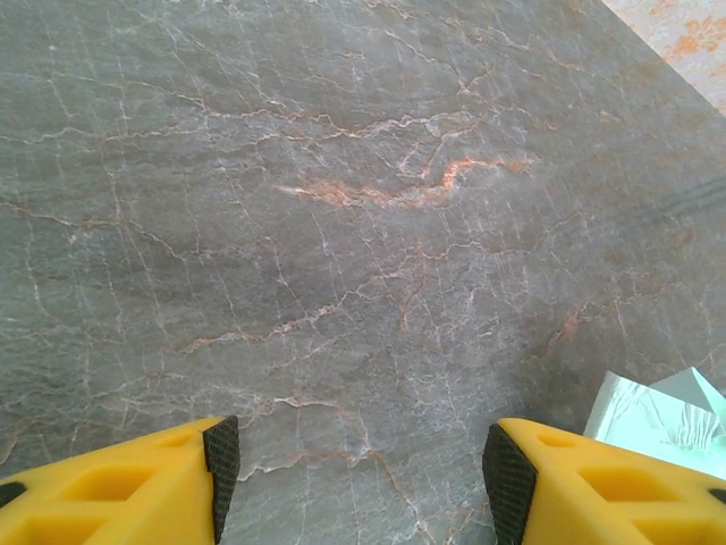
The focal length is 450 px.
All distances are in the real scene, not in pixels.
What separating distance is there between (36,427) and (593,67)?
1.464ft

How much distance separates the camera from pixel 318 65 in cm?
20.0

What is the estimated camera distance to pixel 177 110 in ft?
0.514

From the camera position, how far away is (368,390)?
17.1cm

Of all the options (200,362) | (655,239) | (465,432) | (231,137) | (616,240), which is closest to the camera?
(200,362)

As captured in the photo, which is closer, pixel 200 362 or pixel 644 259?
pixel 200 362

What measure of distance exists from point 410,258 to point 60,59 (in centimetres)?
14.6

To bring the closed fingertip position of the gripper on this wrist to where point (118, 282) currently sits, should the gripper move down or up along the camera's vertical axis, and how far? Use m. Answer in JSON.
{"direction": "up", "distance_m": 0.032}

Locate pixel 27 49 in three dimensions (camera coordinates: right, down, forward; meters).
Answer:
(-0.100, -0.068, 0.135)

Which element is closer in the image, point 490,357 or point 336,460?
point 336,460

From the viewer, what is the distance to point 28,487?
0.206ft

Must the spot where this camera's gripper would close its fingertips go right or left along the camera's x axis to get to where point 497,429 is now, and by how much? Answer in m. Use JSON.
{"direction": "right", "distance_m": 0.026}

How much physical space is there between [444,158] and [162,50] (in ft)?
0.454

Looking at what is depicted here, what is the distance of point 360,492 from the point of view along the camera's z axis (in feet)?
0.520

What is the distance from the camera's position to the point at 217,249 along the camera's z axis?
0.152 m

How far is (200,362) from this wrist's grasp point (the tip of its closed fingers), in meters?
0.069

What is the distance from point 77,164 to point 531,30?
0.327 meters

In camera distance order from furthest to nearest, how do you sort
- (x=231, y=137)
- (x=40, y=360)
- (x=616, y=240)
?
(x=616, y=240), (x=231, y=137), (x=40, y=360)

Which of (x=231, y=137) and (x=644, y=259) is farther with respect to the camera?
(x=644, y=259)

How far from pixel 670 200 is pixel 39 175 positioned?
1.530 feet

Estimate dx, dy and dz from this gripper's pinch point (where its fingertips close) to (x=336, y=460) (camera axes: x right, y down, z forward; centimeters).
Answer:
(-0.9, 3.1, 6.3)

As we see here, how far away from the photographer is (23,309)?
0.118m

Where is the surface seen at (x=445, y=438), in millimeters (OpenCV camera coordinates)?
(37, 69, 186)

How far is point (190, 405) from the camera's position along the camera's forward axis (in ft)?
0.442

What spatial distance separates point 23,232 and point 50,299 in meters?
0.020

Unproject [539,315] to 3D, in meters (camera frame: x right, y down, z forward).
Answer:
(0.100, 0.023, 0.244)

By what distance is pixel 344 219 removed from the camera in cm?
18.6
